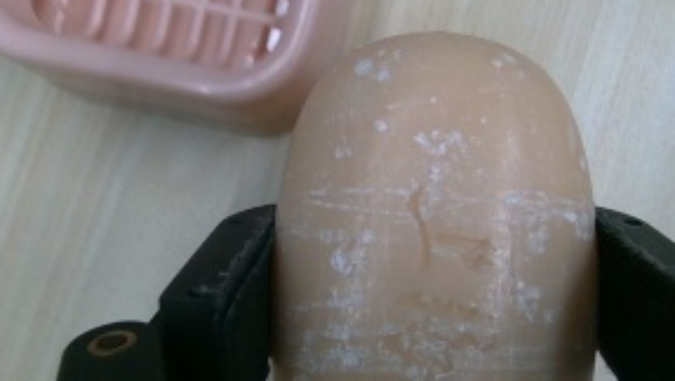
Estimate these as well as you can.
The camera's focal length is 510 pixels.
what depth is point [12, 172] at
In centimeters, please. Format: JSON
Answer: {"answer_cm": 15.5}
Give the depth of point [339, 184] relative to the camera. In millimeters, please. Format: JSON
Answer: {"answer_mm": 78}
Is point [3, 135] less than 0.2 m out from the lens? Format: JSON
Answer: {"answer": true}
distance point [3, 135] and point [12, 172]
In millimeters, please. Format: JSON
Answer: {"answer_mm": 11}
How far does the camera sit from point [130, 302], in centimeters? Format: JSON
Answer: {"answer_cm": 14.9}
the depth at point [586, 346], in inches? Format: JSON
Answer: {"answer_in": 3.0}
